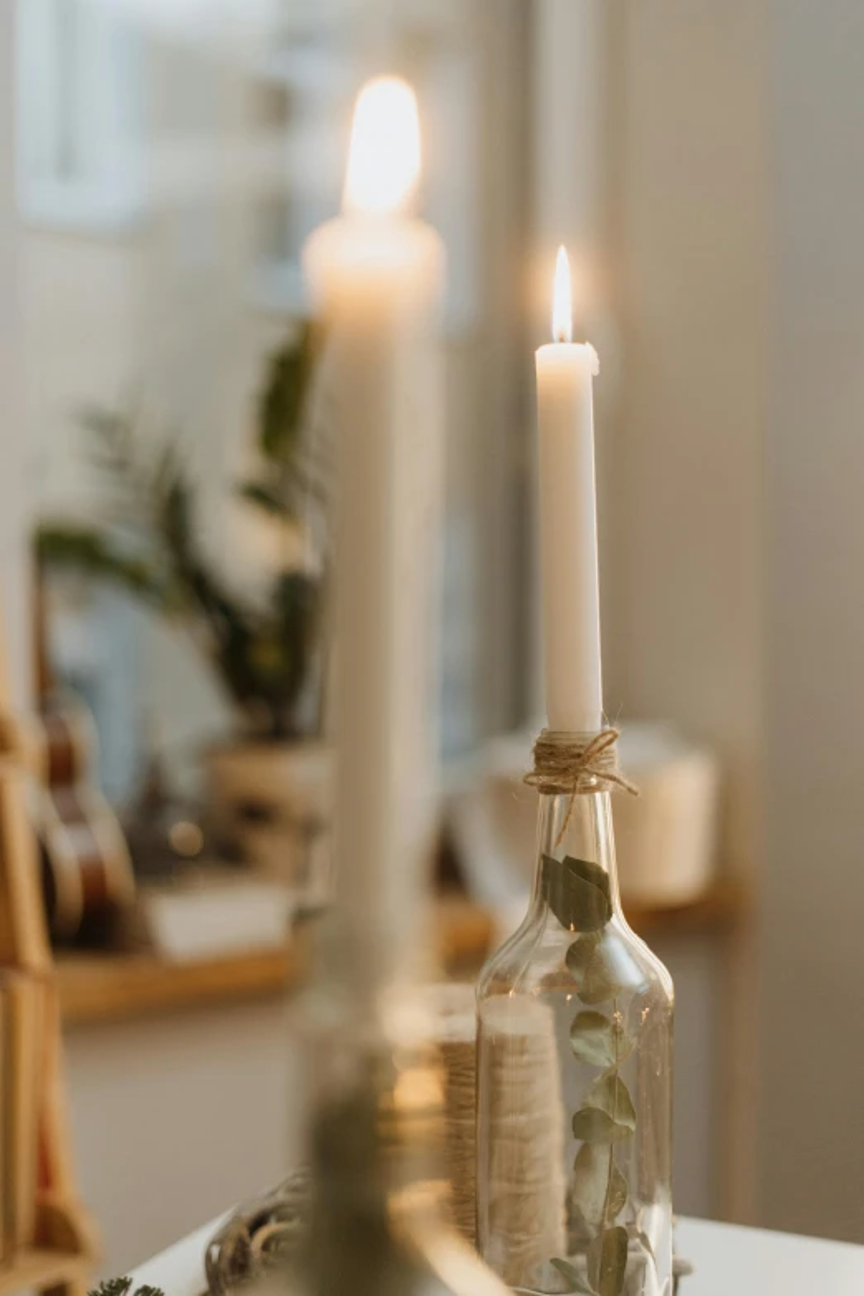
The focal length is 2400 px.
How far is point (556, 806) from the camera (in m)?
0.961
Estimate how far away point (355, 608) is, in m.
0.770
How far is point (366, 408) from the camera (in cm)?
76.7
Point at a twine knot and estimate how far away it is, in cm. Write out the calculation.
Position in the image: (578, 765)
Edge pixels: (525, 775), (616, 763)
Span in the image = sqrt((616 - 525)^2 + (775 - 763)^2) = 92 px
Real span: about 3.6 cm
Depth = focal length * real span / span in the image = 2400 * 3.6 / 92 = 93.9 cm
